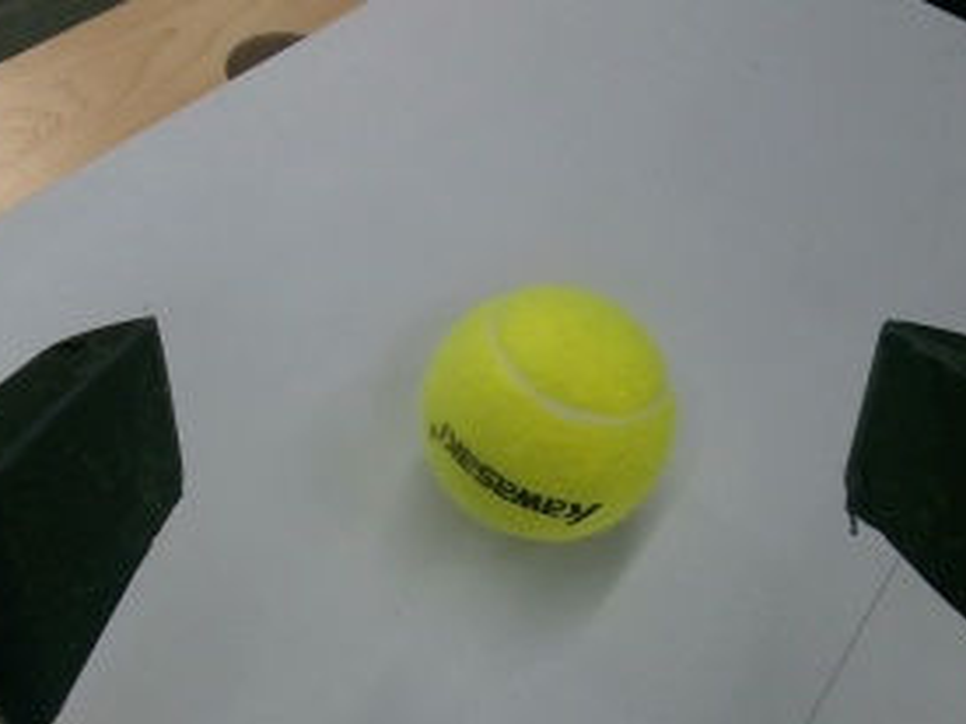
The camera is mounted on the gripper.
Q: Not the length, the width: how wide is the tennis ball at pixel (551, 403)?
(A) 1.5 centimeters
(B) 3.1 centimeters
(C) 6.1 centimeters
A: (C) 6.1 centimeters
